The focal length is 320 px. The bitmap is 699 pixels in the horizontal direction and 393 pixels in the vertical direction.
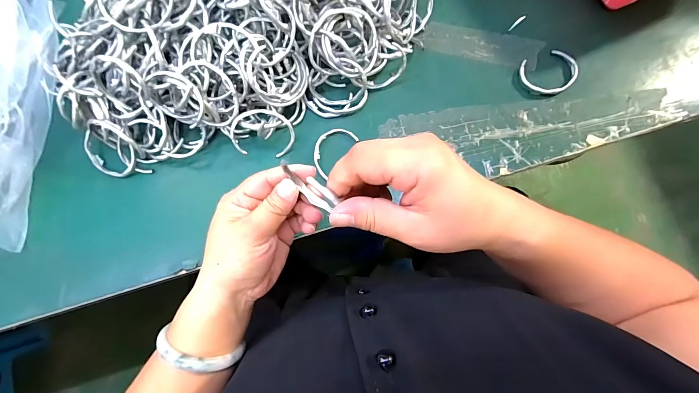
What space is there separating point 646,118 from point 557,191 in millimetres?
798

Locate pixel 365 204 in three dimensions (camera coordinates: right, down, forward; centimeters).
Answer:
(1.0, 0.5, 19.1)

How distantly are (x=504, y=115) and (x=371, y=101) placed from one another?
158 mm

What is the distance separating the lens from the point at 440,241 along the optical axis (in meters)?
0.187

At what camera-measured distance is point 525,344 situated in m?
0.183

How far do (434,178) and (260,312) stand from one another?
0.353 m

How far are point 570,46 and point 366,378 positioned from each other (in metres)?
0.439

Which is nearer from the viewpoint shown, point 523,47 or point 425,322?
point 425,322

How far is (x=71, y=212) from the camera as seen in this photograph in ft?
1.204

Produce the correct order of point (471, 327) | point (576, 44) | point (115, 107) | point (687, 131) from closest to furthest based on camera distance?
point (471, 327), point (115, 107), point (576, 44), point (687, 131)

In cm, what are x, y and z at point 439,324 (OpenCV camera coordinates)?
(5.8, 8.3, 20.5)

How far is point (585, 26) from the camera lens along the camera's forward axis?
1.280 ft

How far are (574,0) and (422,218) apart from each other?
0.417 m

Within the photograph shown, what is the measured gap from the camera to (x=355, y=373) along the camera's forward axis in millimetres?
178

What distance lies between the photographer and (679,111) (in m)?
0.363

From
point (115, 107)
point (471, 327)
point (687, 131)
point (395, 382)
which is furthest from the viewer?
point (687, 131)

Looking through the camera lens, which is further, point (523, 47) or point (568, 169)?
point (568, 169)

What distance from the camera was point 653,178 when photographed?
1.108 m

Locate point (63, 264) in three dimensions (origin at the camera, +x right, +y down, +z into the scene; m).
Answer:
(-0.324, 0.077, 0.357)

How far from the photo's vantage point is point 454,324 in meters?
0.203

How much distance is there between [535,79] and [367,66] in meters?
0.205

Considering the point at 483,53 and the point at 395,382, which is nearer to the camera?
the point at 395,382

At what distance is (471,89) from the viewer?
0.383m
